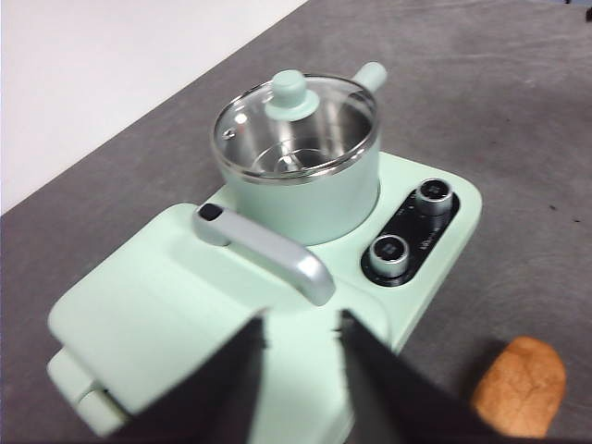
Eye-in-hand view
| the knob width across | 41 mm |
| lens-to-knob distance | 359 mm |
